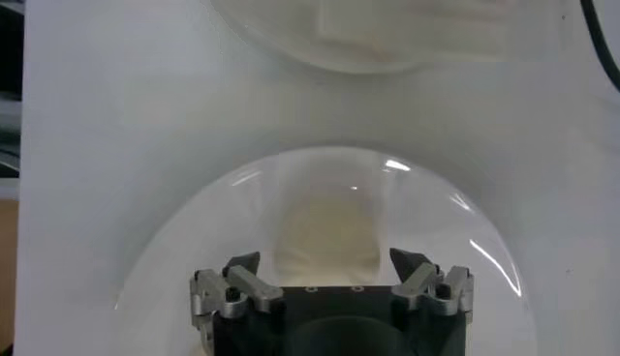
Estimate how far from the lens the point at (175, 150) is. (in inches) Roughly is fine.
~10 inches.

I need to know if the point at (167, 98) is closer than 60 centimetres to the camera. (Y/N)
Y.

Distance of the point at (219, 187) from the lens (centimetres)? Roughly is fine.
~22 centimetres.

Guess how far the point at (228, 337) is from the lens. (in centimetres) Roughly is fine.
~13 centimetres.

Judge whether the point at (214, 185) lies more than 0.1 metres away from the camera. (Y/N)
Y.

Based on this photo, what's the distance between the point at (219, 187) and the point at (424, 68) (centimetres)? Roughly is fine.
~20 centimetres.

